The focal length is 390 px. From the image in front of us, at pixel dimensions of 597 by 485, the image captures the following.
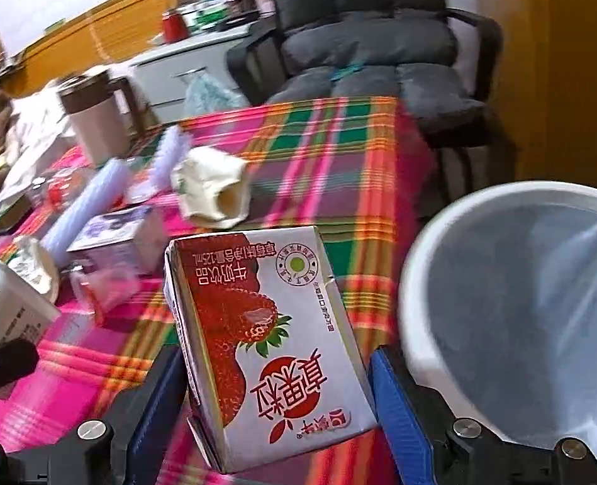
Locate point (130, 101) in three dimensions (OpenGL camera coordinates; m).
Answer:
(-0.226, 0.195, -0.468)

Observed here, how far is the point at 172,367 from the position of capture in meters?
0.101

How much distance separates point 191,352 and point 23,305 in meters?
0.107

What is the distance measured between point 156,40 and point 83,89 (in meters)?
0.728

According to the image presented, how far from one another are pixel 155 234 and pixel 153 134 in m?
0.318

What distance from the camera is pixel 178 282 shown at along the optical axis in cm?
11.0

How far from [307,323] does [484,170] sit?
33.54 inches

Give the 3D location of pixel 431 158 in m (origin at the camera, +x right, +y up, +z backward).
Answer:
(0.180, 0.113, -0.491)

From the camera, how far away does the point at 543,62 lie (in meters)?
0.430

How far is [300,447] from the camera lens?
95mm

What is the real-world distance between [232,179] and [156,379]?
0.749 ft

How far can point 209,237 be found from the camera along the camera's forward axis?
119 mm

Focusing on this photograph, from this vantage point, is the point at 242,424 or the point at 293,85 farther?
the point at 293,85

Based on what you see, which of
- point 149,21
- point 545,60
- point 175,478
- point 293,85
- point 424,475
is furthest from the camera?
point 149,21

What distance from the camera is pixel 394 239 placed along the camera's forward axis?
0.263m

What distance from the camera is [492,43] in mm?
588

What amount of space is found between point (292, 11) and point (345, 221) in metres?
0.743

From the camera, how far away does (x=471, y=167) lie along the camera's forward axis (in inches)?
27.87

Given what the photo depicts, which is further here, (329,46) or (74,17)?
(74,17)

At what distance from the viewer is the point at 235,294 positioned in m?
0.114

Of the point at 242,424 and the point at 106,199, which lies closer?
the point at 242,424

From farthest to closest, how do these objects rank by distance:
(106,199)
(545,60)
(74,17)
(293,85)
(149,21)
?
1. (74,17)
2. (149,21)
3. (293,85)
4. (545,60)
5. (106,199)

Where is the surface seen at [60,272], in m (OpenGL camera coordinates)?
(-0.206, -0.025, -0.289)
